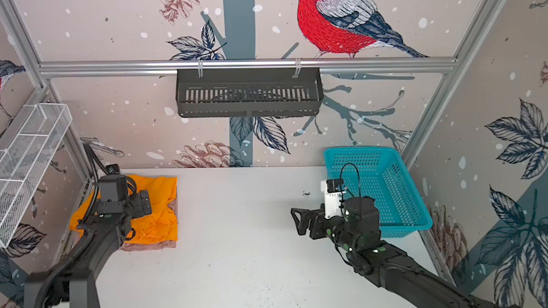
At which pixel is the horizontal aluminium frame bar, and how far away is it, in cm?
(181, 65), 95.4 cm
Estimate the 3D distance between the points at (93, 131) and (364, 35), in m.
0.909
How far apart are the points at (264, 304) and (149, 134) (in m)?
0.675
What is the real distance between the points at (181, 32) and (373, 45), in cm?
53.7
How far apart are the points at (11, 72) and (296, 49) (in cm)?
77.5
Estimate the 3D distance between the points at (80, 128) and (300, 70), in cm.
73.9
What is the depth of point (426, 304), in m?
0.525
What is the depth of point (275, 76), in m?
0.945
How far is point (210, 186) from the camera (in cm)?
121.0
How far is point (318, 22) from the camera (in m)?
0.885
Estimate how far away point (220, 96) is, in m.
1.066
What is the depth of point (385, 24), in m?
0.883
